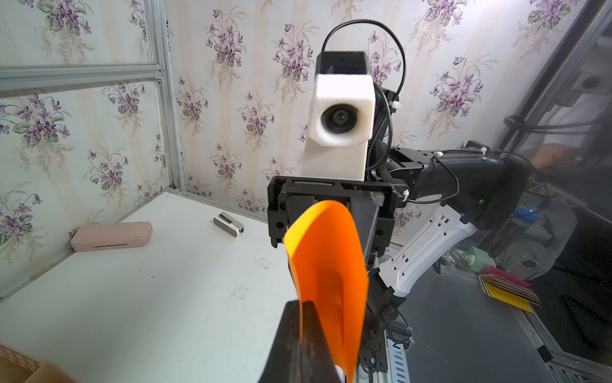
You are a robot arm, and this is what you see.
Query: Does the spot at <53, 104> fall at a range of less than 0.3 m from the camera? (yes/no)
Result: No.
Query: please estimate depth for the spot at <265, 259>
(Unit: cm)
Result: Roughly 64.5 cm.
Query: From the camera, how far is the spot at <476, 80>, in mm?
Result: 557 mm from the camera.
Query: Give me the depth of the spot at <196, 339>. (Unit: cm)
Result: Roughly 44.4 cm from the viewpoint.
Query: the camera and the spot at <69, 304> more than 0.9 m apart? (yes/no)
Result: No.
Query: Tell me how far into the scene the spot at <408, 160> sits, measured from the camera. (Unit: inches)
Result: 11.5 in or so.
